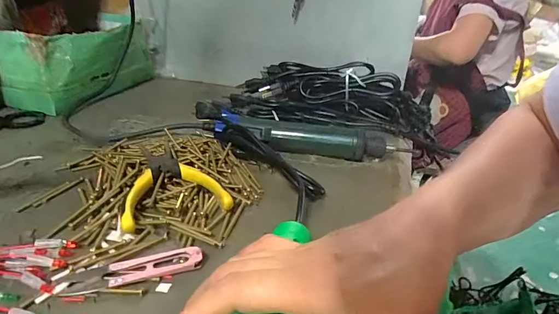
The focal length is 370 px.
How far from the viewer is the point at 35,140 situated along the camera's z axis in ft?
1.565

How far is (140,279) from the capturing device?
0.272 metres

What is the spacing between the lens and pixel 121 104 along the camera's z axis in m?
0.582

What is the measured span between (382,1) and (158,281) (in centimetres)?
53.2

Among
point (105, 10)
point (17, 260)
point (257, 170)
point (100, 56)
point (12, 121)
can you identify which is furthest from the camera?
point (105, 10)

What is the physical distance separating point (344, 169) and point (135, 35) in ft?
1.591

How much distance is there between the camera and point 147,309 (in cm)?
25.5

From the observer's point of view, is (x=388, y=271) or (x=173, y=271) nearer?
(x=388, y=271)

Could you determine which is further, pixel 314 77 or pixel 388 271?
pixel 314 77

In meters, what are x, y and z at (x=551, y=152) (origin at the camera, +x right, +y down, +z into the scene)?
(0.199, -0.003, 0.267)

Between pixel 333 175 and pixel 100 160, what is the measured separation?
274 mm

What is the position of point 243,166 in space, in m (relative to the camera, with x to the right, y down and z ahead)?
(-0.044, 0.012, 0.439)

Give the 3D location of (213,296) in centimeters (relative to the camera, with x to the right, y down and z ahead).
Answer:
(-3.2, 6.6, 17.4)

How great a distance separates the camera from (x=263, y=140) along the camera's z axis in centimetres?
46.7

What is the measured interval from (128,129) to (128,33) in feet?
0.636

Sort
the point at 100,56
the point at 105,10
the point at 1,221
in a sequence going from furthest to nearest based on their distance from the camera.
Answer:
the point at 105,10 > the point at 100,56 > the point at 1,221

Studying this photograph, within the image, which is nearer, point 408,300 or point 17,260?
point 408,300

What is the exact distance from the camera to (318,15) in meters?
0.604

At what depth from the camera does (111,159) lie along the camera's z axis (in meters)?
0.403

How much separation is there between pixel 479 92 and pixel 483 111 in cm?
8.9

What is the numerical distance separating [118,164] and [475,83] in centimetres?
98.1

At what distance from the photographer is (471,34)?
0.879 meters

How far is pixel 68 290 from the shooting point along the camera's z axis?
0.261 m
